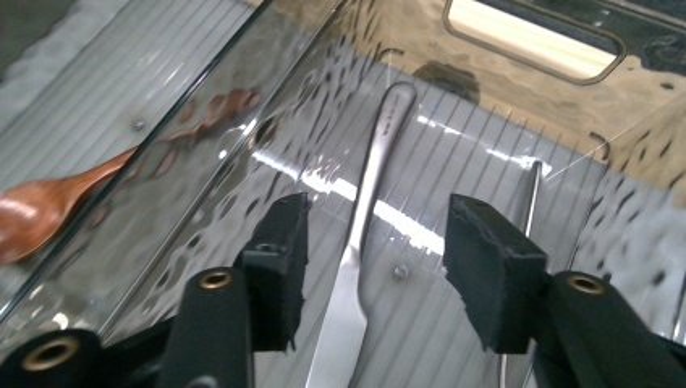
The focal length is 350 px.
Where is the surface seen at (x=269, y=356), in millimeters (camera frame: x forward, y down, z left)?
(173, 80, 36)

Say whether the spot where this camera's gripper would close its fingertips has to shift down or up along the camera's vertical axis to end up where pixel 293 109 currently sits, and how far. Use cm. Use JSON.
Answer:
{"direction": "up", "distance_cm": 4.4}

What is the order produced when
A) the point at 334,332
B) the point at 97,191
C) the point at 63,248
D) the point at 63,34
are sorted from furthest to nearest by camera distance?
the point at 63,34 → the point at 97,191 → the point at 334,332 → the point at 63,248

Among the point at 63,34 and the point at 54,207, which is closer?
the point at 54,207

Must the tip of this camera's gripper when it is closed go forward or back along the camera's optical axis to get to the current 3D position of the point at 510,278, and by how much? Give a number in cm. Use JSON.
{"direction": "back", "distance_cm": 4.3}

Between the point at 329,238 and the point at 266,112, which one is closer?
the point at 266,112

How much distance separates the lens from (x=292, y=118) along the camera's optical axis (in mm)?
159

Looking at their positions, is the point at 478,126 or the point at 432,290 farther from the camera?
the point at 478,126

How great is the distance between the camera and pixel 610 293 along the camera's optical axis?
2.47 inches

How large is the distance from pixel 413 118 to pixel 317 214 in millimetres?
81

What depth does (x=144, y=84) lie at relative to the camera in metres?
0.227

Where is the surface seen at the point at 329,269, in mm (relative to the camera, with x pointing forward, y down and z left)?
(184, 39, 7)

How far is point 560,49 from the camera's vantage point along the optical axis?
0.170m

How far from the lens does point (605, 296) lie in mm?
62

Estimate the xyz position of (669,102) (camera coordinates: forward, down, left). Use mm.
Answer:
(162, -42, -151)

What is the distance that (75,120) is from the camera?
221 mm

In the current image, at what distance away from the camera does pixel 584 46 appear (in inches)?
6.40

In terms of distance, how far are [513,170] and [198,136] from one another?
165 millimetres

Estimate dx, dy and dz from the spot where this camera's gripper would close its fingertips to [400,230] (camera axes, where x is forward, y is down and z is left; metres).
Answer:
(0.076, 0.013, -0.022)

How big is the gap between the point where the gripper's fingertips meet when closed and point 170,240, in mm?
70

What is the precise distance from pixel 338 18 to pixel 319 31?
1.6cm

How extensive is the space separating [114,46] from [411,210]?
8.96 inches

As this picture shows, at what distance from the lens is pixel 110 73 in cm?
23.1

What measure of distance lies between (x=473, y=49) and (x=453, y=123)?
0.042m

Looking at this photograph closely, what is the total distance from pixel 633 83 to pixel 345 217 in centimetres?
15.3

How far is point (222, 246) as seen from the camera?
0.514 ft

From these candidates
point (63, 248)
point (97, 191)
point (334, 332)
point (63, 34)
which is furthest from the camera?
point (63, 34)
